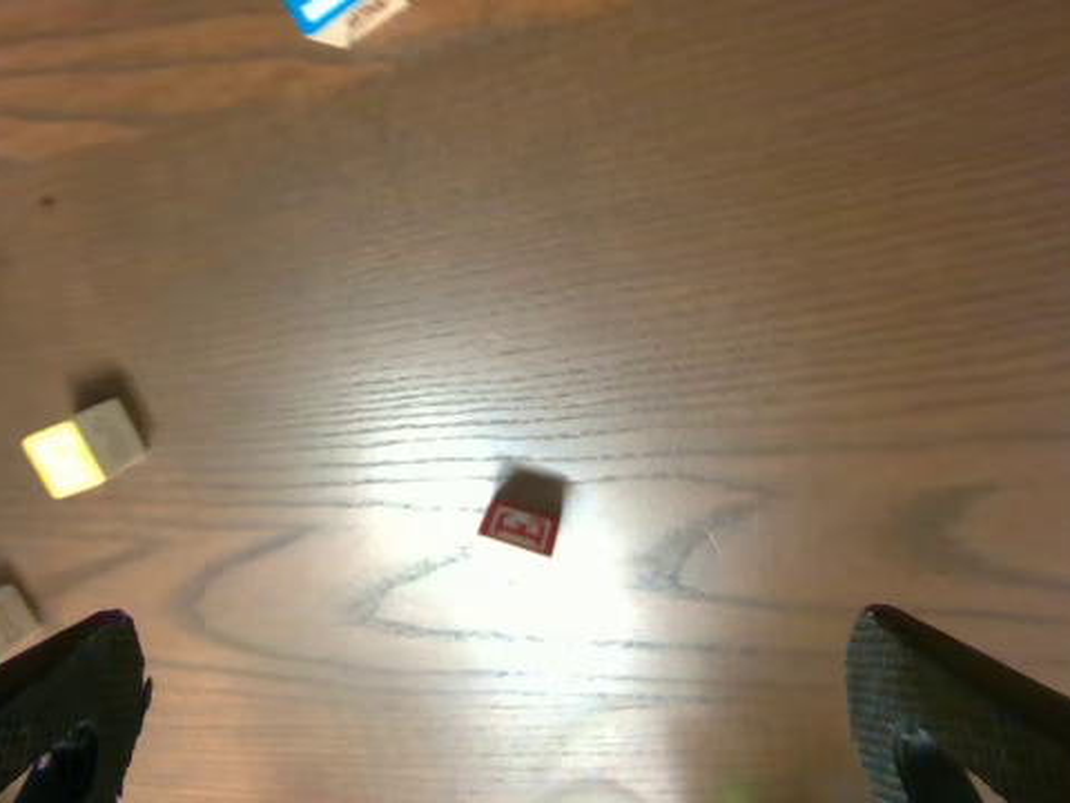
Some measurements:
The width of the block @ (85, 447) is 0.03 m.
From the viewpoint of this photo, the block @ (85, 447) is 0.30 m away.
